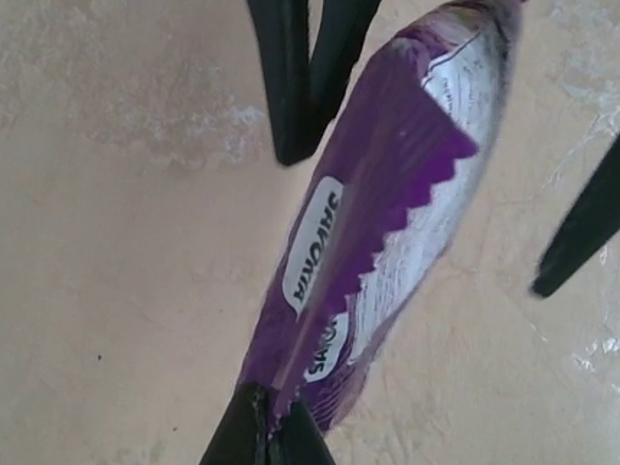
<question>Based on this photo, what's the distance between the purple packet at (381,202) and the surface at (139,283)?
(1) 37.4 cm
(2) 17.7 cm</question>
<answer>1</answer>
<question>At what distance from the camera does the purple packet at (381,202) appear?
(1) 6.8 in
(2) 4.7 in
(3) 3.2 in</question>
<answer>3</answer>
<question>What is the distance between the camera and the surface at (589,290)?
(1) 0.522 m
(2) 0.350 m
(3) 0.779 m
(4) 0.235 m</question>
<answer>2</answer>
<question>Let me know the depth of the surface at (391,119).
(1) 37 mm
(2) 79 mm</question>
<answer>2</answer>
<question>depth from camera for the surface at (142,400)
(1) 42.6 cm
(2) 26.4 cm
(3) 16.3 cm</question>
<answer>1</answer>
